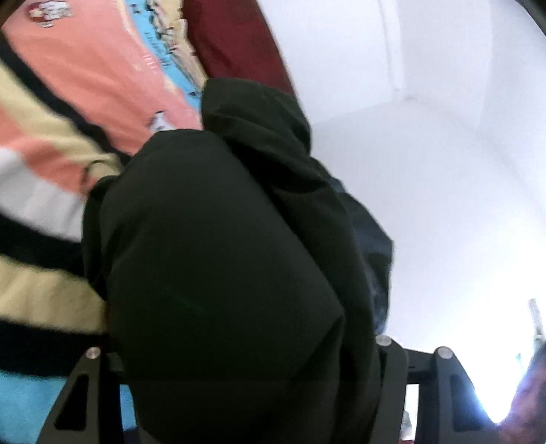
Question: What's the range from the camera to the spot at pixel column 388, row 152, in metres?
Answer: About 1.441 m from the camera.

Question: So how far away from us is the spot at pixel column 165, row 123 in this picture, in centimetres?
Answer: Depth: 46.9 cm.

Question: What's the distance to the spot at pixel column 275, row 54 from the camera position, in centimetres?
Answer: 122.1 cm or so.

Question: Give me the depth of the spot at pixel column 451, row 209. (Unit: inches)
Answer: 42.3 in from the camera.

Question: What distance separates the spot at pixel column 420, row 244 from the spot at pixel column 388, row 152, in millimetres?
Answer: Around 721 mm.

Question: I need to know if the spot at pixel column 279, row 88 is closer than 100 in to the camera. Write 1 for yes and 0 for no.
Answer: 1

